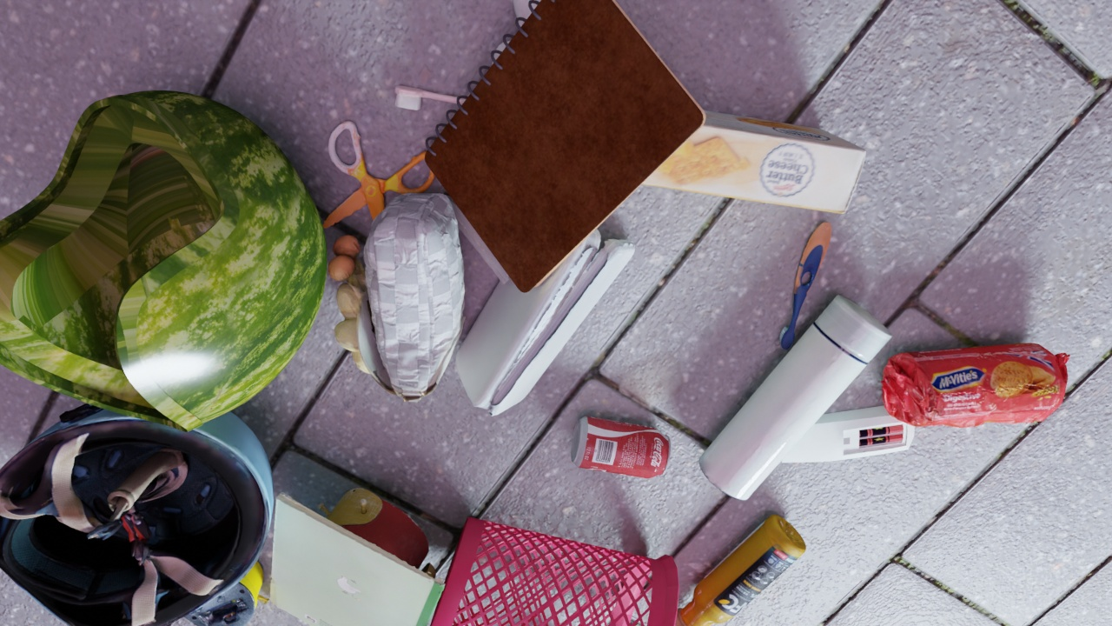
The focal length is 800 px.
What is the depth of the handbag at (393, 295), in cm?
72.0
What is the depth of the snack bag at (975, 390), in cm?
80.8
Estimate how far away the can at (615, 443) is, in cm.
83.6
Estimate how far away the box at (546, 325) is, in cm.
76.0
